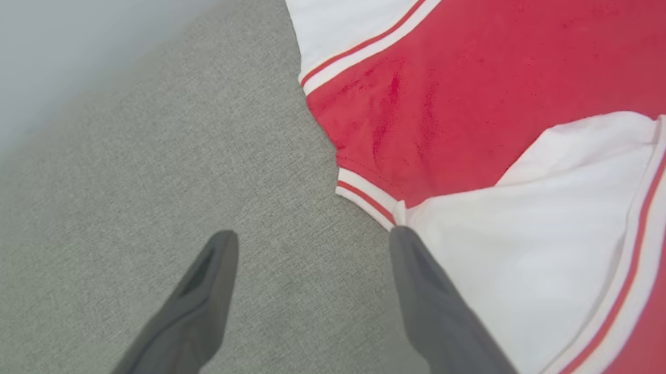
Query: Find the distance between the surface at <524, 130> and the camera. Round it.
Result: Its depth is about 0.22 m.
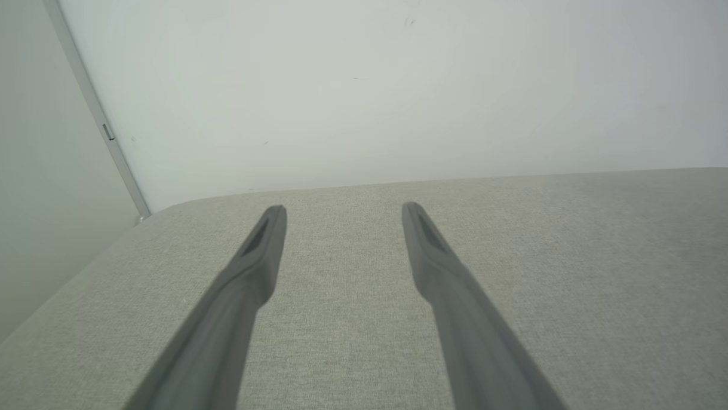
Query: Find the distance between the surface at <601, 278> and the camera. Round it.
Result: Its depth is about 0.27 m.
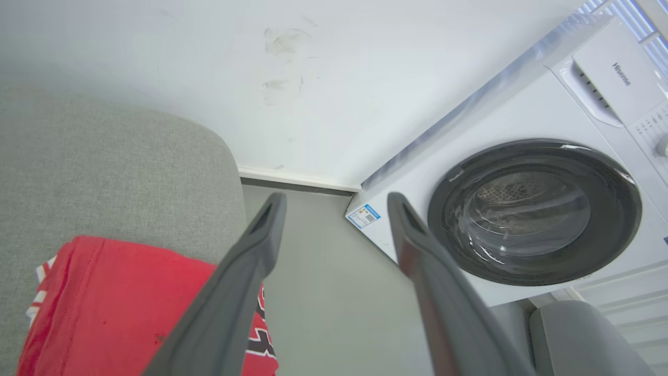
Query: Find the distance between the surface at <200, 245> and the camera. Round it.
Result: Its depth is about 0.28 m.
